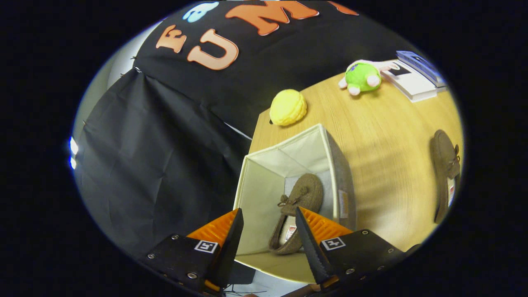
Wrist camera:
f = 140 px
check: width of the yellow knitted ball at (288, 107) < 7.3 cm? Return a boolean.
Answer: False
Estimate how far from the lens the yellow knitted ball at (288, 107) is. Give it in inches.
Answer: The distance between the lens and the yellow knitted ball at (288, 107) is 16.8 in.
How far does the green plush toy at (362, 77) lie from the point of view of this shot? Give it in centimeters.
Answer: The green plush toy at (362, 77) is at a depth of 24.2 cm.
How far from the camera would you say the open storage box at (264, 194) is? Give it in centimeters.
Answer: The open storage box at (264, 194) sits 28.4 cm from the camera.
